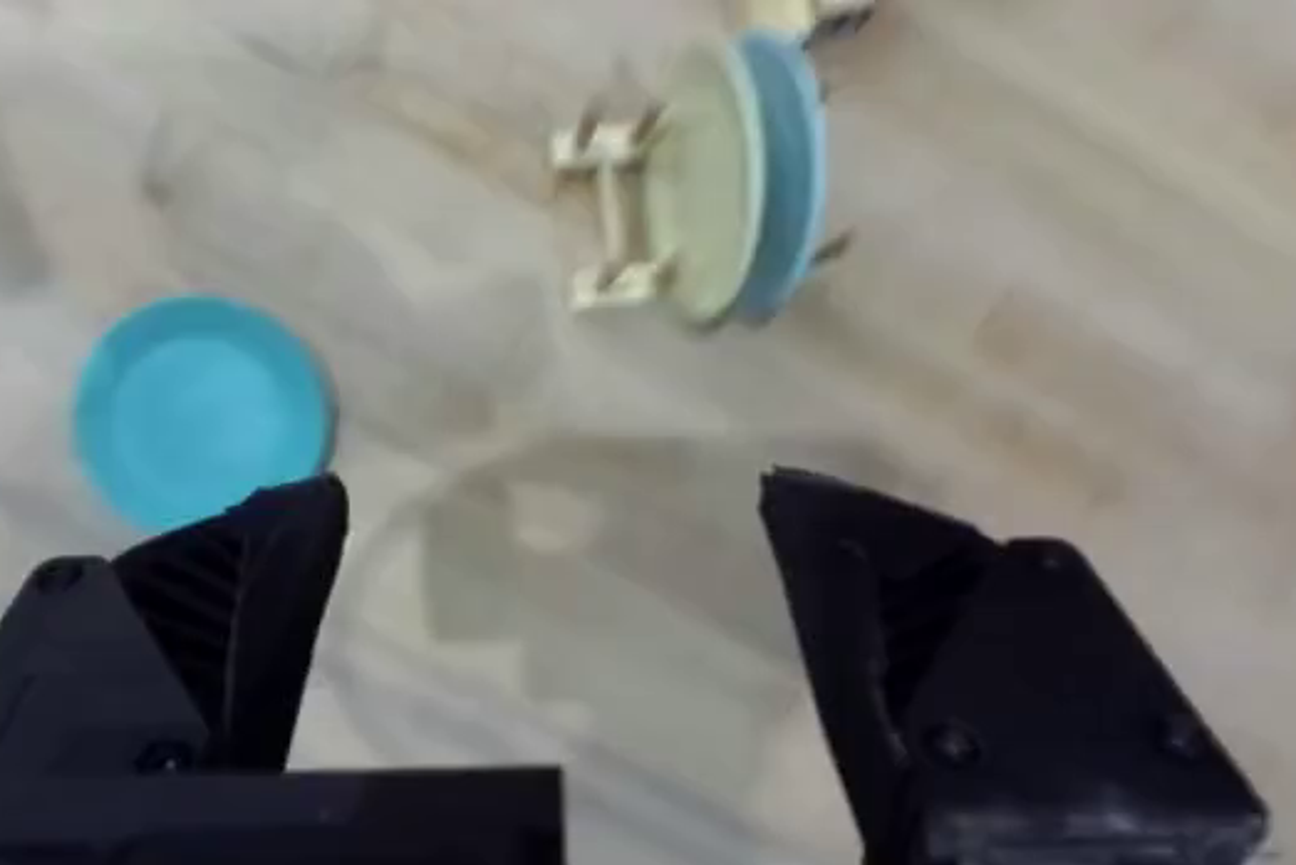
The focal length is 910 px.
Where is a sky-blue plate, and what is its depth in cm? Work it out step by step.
Position in the image: (204, 410)
Endpoints: (78, 450), (313, 357)
Span in the image = sqrt((313 - 78)**2 + (450 - 357)**2) = 253 px
Actual span ~ 11.4 cm
Distance = focal length * actual span / span in the image = 910 * 11.4 / 253 = 41.0 cm
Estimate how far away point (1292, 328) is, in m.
0.464
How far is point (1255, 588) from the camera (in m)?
0.459
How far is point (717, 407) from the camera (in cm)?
44.1
